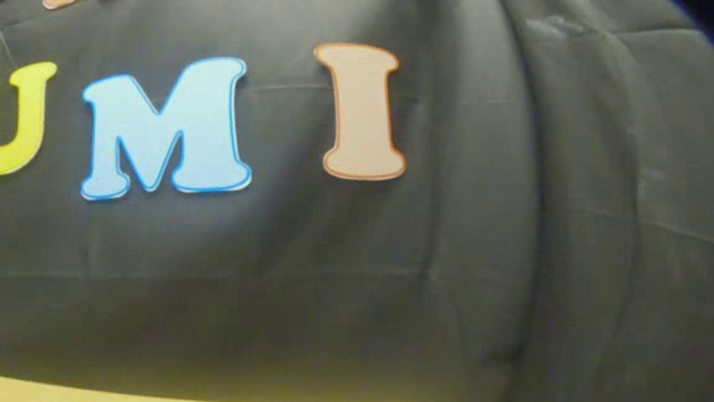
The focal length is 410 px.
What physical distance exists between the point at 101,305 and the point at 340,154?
0.586 meters

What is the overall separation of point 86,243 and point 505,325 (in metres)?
0.901

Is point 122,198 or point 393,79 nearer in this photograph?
point 122,198

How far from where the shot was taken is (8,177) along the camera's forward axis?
64.6 cm

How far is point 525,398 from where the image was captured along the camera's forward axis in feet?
2.272

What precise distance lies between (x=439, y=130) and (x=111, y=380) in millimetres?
932

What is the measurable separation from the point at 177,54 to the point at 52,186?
1.365 feet

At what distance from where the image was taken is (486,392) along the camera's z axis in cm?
79.1

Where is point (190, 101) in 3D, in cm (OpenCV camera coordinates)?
(-30.0, -23.5, 72.3)

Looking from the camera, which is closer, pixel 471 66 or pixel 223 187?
pixel 223 187

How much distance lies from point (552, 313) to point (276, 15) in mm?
868

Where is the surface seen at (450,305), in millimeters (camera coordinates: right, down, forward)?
(210, 235, 828)

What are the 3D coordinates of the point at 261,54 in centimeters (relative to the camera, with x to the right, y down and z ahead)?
(-16.4, -35.3, 77.5)

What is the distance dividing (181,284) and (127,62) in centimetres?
56.0

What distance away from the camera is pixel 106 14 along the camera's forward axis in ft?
2.442

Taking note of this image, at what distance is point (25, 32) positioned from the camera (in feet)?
2.326

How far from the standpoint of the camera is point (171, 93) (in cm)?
72.2

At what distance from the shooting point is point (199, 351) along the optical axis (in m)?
0.686

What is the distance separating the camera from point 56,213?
656mm

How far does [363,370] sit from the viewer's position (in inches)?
31.08
